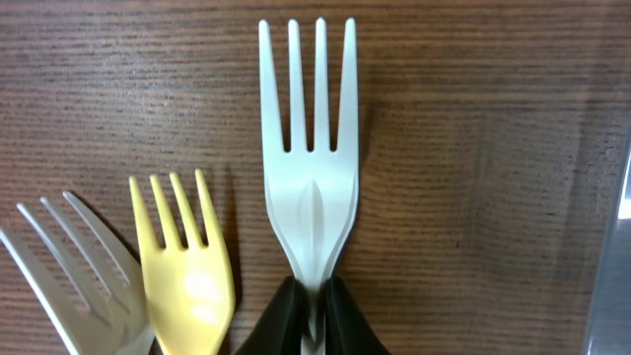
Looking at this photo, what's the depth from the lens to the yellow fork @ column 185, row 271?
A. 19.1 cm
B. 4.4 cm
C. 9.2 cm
C.
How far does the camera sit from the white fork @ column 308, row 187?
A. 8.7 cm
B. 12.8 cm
A.
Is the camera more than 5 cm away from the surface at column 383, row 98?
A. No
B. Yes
B.
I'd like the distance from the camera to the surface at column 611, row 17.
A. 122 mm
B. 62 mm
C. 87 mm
C.
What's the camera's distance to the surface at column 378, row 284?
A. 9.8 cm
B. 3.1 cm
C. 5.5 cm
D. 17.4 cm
A.
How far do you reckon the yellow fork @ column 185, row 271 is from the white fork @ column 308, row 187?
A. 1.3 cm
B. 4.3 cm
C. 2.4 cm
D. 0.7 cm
B.
